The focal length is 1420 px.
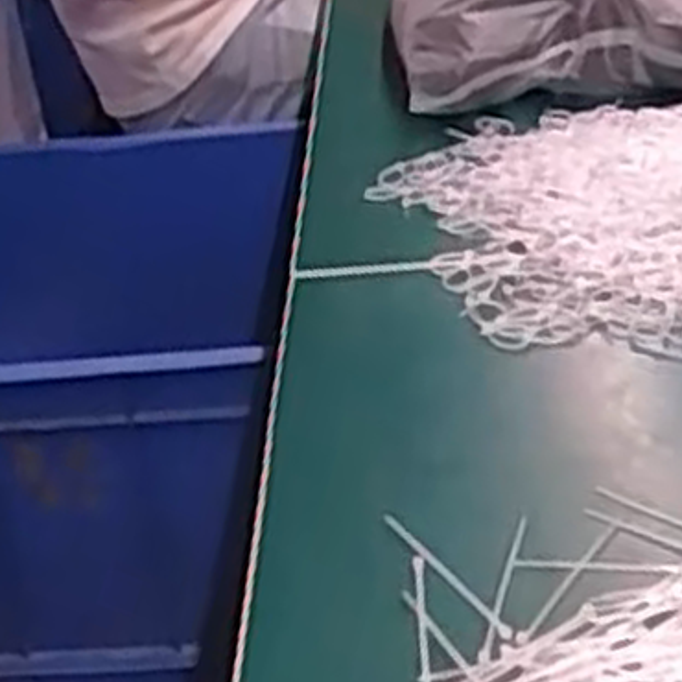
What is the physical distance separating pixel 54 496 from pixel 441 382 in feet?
1.656

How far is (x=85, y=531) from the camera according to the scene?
3.517 feet

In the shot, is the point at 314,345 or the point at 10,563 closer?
the point at 314,345

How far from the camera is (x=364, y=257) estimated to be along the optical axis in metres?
0.741

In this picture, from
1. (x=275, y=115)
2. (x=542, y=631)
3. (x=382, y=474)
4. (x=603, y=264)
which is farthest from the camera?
(x=275, y=115)

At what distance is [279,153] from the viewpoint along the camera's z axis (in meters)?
1.335

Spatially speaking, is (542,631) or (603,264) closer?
(542,631)

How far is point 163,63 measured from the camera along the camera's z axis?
139.4 cm

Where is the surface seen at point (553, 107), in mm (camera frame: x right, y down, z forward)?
(132, -145, 881)

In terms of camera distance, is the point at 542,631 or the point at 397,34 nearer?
the point at 542,631

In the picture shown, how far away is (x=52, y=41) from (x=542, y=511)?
1333mm

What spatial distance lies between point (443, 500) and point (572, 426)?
0.241ft

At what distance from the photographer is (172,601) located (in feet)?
3.578

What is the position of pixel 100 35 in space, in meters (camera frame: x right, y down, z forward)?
(-0.241, -0.306, 1.407)

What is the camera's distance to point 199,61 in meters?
1.391

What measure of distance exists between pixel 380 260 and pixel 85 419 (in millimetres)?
368

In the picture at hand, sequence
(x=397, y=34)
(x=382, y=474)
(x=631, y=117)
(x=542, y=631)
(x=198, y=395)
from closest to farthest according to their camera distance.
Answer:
(x=542, y=631) → (x=382, y=474) → (x=631, y=117) → (x=397, y=34) → (x=198, y=395)

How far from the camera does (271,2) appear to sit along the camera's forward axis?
1.393 meters

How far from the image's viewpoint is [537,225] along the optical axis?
0.727 meters

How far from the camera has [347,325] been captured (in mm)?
705

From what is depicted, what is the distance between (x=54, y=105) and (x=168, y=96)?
0.401 meters

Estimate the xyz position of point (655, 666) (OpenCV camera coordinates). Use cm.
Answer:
(10.2, 10.6, 47.4)

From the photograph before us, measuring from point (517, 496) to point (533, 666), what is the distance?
9.2 centimetres
